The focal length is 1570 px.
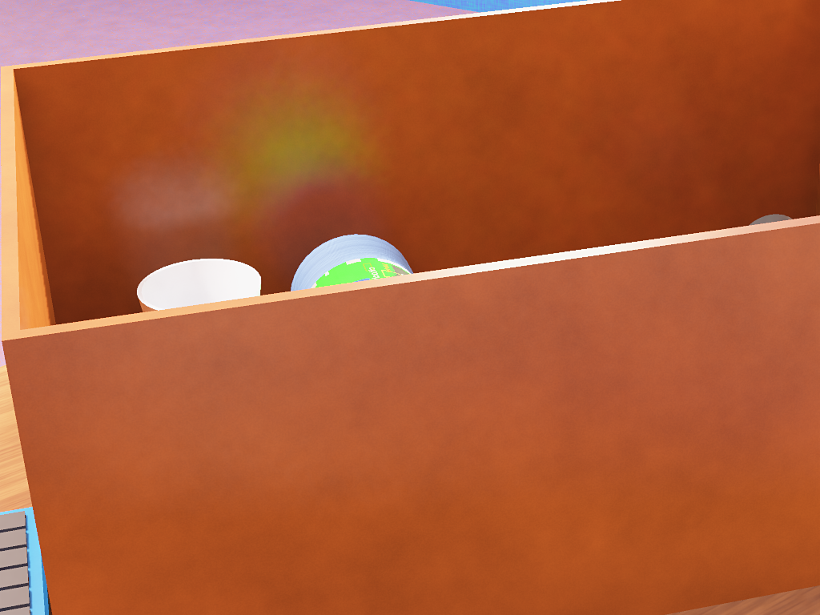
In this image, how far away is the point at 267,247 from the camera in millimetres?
1128

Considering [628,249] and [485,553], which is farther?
[485,553]

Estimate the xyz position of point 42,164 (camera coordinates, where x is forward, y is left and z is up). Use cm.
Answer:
(106.3, 24.9, 9.7)

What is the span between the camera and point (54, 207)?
42.46 inches

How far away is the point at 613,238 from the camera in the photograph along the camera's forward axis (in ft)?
3.907

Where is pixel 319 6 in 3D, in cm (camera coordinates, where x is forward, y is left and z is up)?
(481.9, 27.6, 92.5)

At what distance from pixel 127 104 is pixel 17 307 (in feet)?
1.209

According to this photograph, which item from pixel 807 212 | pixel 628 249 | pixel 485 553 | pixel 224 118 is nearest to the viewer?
pixel 628 249

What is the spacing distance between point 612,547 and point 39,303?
1.179ft

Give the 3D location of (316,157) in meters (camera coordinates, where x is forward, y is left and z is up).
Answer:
(1.107, 0.066, 0.106)

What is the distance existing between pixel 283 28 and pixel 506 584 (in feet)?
12.988

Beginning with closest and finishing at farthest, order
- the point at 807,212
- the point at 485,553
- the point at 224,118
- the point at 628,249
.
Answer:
the point at 628,249
the point at 485,553
the point at 224,118
the point at 807,212

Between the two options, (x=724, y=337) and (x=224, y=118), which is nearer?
(x=724, y=337)

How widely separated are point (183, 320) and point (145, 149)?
39.7 centimetres

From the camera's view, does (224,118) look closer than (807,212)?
Yes

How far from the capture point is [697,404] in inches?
31.07

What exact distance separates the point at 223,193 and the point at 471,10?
369.9 cm

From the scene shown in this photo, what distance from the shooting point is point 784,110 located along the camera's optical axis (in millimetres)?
1177

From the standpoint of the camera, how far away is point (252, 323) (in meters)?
0.712

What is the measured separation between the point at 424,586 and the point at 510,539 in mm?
50

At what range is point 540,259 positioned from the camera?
73.7 centimetres

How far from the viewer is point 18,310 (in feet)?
2.341

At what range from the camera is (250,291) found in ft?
3.501
